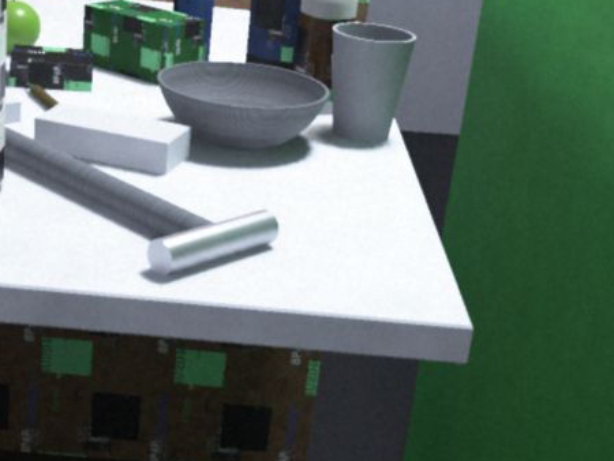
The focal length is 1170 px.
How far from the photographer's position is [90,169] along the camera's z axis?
3.066 ft

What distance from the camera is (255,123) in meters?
1.06

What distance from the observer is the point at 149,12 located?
1.31 meters

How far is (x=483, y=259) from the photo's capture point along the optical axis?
1584 millimetres

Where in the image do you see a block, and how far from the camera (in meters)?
(113, 138), 1.018 meters

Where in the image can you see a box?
(51,67)

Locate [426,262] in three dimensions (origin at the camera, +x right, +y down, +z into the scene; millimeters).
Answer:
(92, 25, 902)

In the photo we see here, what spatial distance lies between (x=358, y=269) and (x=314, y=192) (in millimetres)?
161

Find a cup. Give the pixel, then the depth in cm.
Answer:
(367, 79), 114.2 cm

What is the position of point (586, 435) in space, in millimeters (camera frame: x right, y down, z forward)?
(261, 192, 1102)

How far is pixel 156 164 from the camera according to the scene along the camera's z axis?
1016mm

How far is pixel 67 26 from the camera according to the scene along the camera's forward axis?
1501 millimetres

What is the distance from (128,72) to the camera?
4.283 ft

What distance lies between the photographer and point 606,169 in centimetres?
111.8
